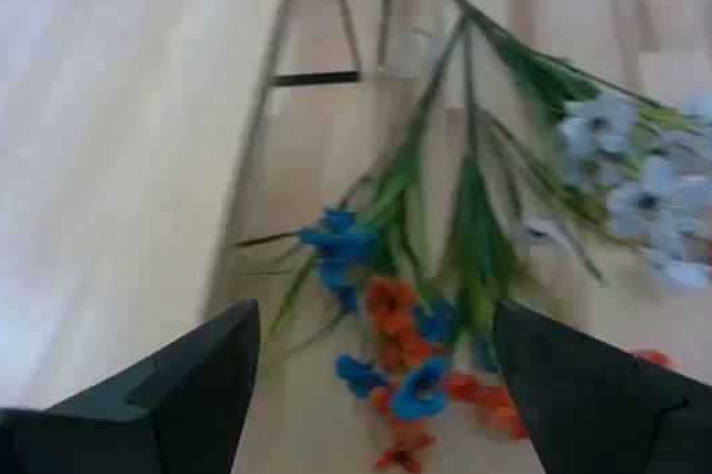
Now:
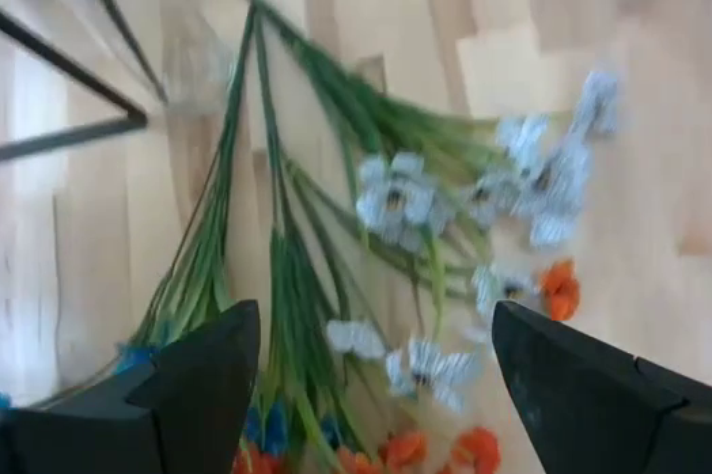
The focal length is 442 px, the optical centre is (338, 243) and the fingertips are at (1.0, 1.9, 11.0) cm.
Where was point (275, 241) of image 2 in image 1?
[465, 163]
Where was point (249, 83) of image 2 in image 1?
[452, 63]
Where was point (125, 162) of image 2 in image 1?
[337, 102]
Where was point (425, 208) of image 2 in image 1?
[622, 138]
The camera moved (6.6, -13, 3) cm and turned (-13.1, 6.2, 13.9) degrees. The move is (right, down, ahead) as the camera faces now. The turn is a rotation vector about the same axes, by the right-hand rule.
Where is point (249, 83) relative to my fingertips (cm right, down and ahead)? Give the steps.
Same point in image 1: (452, 63)
Lens distortion: small
Without the rotation = (452, 63) rotated by (13.1, -6.2, -13.9) degrees = (350, -84)
Disparity in y = -84 - 83 = -167 px
Pixels from centre = -84 - 243 = -327 px
Depth = (focal length * move down - pixels from centre * move ahead) / disparity = (442 * (-13) - (-327) * 3) / (-167) = (-5746 - (-981)) / (-167) = -4765 / (-167) = 28.5 cm
Right of the camera = (x - centre x) * depth / focal length = (249 - 338) * 28.5 / 442 = -5.7 cm
Down from the camera = (y - centre y) * depth / focal length = (83 - 243) * 28.5 / 442 = -10.3 cm
Offset = (right, down, depth) - fingertips = (-5.7, -10.3, 28.5) - (1.0, 1.9, 11.0) = (-6.7, -12.2, 17.5) cm
Between the fingers? no
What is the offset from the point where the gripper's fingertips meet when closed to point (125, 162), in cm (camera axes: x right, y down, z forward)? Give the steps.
Same point in image 1: (337, 102)
Lens distortion: small
Without the rotation = (337, 102) rotated by (13.1, -6.2, -13.9) degrees = (235, -10)
Disparity in y = -10 - 162 = -172 px
Pixels from centre = -10 - 243 = -253 px
Depth = (focal length * move down - pixels from centre * move ahead) / disparity = (442 * (-13) - (-253) * 3) / (-172) = (-5746 - (-759)) / (-172) = -4987 / (-172) = 29.0 cm
Right of the camera ~ -14.1 cm
Down from the camera ~ -5.4 cm
Offset = (right, down, depth) - fingertips = (-14.1, -5.4, 29.0) - (1.0, 1.9, 11.0) = (-15.1, -7.3, 18.0) cm
Between the fingers? no
